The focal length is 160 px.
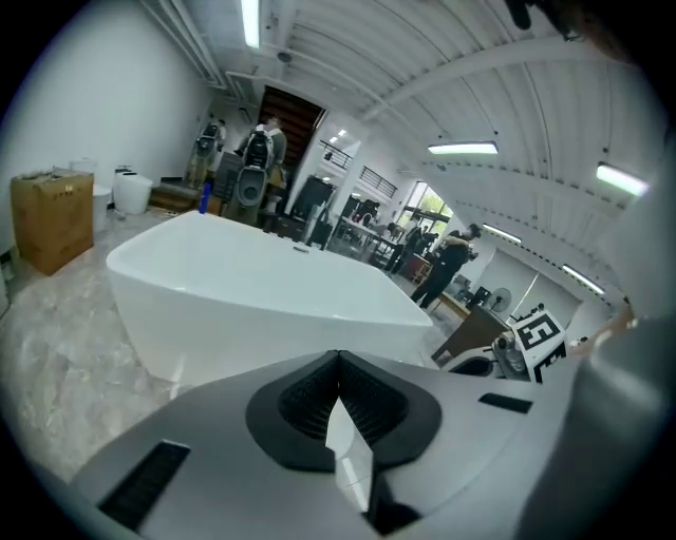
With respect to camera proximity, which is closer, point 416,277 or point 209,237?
point 209,237

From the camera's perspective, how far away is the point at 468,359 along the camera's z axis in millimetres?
182

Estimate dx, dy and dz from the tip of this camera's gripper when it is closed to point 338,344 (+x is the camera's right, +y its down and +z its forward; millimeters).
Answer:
(-1, 263, 534)

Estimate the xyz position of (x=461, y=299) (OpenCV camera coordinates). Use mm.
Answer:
(4580, 1067, 5003)

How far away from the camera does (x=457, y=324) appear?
124.68 inches

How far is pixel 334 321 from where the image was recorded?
564mm

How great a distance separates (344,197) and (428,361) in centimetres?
324.8

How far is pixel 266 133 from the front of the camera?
1.422m

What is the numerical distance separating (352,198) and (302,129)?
2.217 metres

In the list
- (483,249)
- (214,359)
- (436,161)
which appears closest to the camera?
(214,359)

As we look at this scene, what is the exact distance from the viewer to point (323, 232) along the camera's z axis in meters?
3.018

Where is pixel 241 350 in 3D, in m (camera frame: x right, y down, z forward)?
(-0.351, 0.297, 0.501)

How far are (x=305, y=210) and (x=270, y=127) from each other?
189.2 cm

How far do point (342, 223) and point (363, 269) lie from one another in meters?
2.592

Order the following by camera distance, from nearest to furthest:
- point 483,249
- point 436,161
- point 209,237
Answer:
point 209,237
point 436,161
point 483,249

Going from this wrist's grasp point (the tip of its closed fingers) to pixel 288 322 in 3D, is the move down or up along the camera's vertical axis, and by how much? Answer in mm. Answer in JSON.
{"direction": "down", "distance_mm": 118}

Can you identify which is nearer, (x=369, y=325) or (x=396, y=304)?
(x=369, y=325)

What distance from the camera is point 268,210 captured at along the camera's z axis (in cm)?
305.2

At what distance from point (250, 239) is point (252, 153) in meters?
1.529

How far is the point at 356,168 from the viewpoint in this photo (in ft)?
10.081

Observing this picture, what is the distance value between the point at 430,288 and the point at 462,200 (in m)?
3.864

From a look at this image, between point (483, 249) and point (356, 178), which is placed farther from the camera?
point (483, 249)

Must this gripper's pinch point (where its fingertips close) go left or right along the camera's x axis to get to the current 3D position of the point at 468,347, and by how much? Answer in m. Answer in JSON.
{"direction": "right", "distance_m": 1.362}

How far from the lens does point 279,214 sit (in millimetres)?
3312

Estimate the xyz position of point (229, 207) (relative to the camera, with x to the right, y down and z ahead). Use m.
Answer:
(-1.467, -0.866, 1.871)

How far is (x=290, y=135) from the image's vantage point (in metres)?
3.277

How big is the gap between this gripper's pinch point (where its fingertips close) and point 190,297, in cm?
48.5
